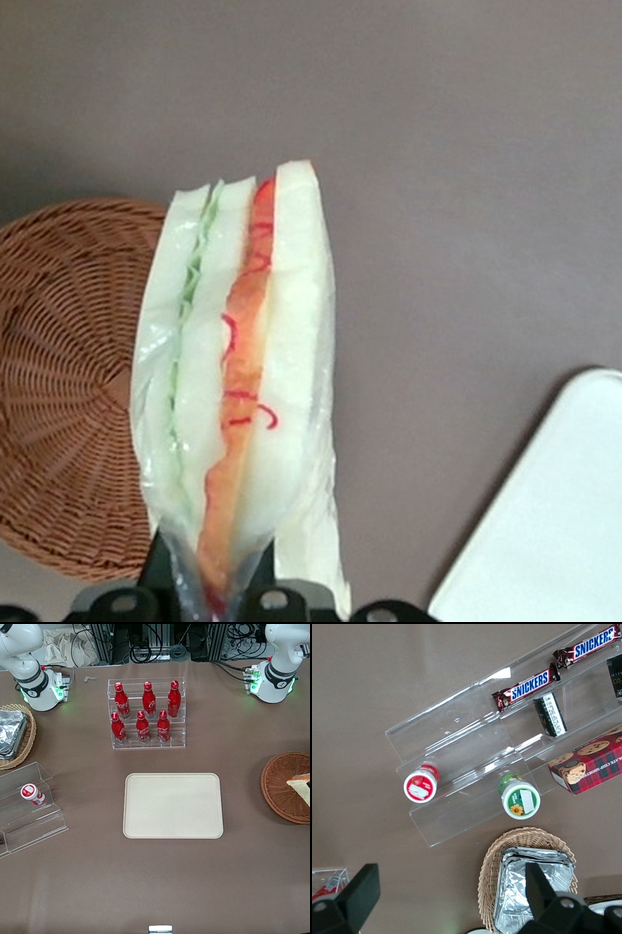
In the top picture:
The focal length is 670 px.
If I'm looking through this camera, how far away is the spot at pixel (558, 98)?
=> 485 mm
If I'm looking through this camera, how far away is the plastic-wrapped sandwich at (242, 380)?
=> 146 mm
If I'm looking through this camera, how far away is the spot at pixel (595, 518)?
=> 519 mm
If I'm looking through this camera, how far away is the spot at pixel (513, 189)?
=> 496 mm
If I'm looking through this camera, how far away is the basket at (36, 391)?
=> 533 mm
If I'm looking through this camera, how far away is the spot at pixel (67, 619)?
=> 115 mm
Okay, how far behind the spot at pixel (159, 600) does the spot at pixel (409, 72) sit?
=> 374 mm
